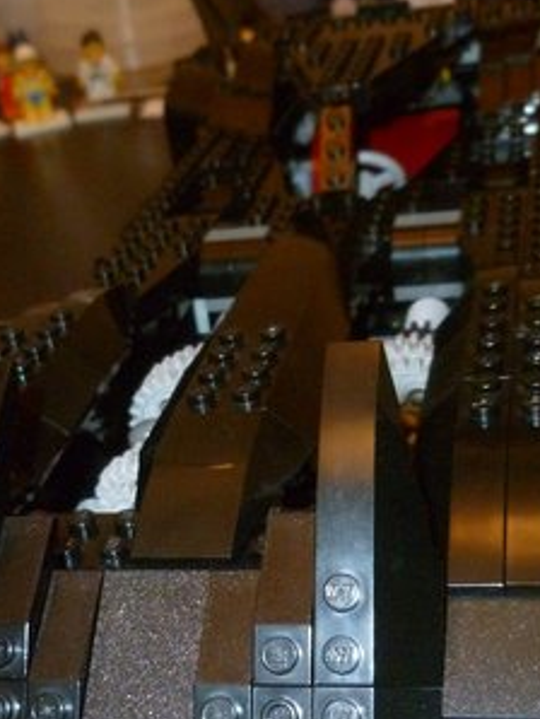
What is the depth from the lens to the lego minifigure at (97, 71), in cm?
72.9
